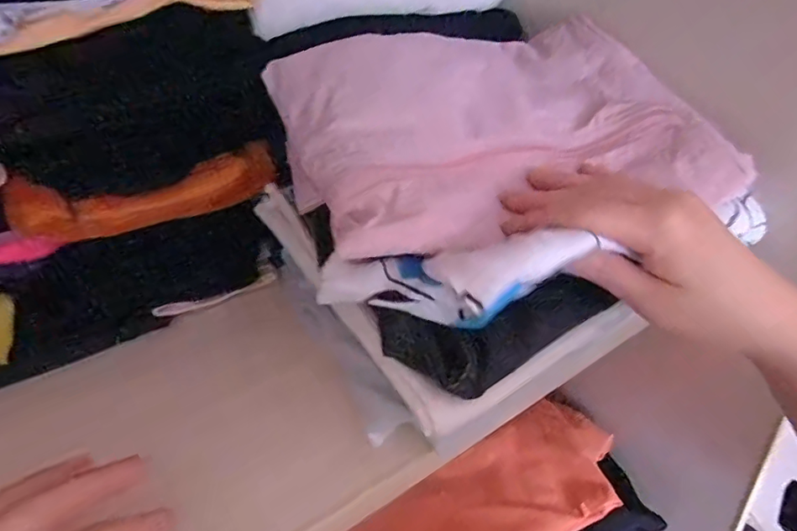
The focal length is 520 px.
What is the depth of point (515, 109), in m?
0.36
